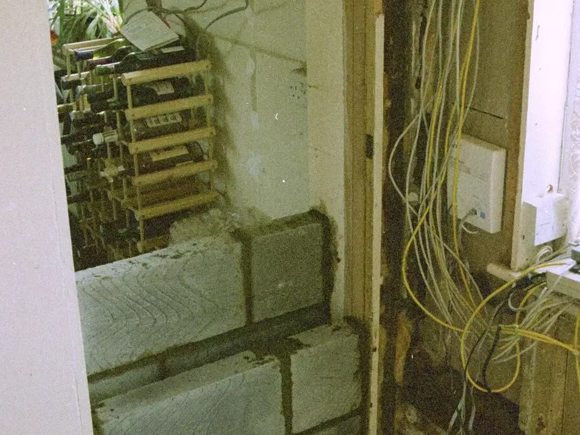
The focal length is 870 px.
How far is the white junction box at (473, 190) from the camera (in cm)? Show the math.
Edge pixels: (479, 139), (472, 226)
Physical size ≈ 21.4 cm
Size in the image = √((479 − 472)² + (226 − 139)²) = 87 px
Distance = focal length × physical size ÷ size in the image = 870 × 21.4 ÷ 87 = 214.0 cm
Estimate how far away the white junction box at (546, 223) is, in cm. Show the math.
Edge pixels: (545, 194), (545, 243)
Physical size ≈ 11.9 cm
Size in the image = 243 − 194 = 49 px
Distance = focal length × physical size ÷ size in the image = 870 × 11.9 ÷ 49 = 211.3 cm
